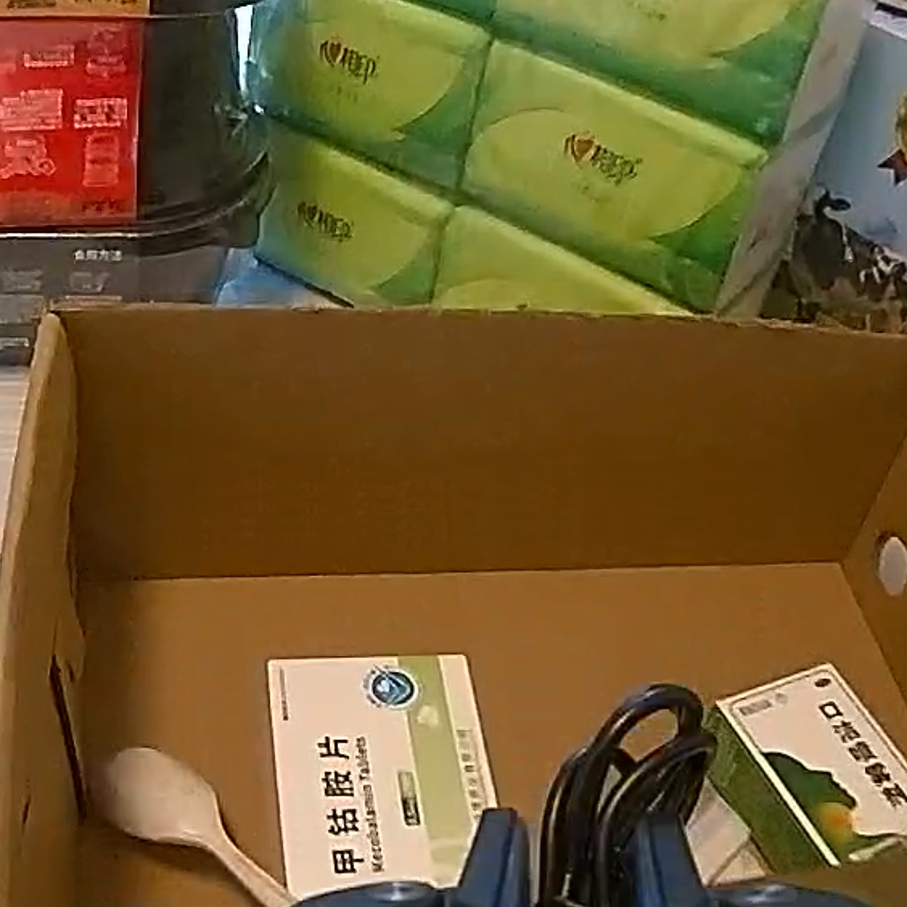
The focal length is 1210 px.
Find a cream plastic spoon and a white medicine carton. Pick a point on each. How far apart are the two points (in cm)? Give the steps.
Cream plastic spoon: pixel (184, 801), depth ~ 36.0 cm
White medicine carton: pixel (380, 771), depth ~ 38.5 cm
Offset in the image plane ~ 6.0 cm
Depth offset = 38.5 - 36.0 = 2.5 cm
Total distance = sqrt(offset in the image plane**2 + depth offset**2) = sqrt(6.0**2 + 2.5**2) = 6.5 cm
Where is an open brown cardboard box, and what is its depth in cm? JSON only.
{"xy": [449, 475], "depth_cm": 44.3}
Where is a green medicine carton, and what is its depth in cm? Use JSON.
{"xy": [829, 788], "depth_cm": 41.4}
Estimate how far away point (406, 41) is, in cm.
49.1
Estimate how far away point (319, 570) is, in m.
0.463
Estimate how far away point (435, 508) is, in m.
0.453
